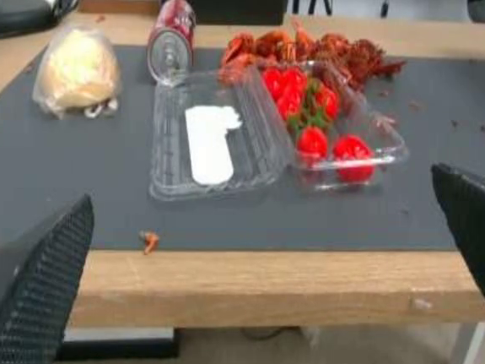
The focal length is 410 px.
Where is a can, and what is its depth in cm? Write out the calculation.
Position in the image: (174, 29)
Endpoints: (149, 39), (193, 42)
Span in the image = √((193 − 149)² + (42 − 39)²) = 44 px
True span ≈ 5.2 cm
Depth = focal length × true span ÷ span in the image = 410 × 5.2 ÷ 44 = 48.5 cm
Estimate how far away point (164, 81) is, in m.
0.482
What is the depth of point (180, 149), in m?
0.374
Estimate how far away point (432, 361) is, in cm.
121.0
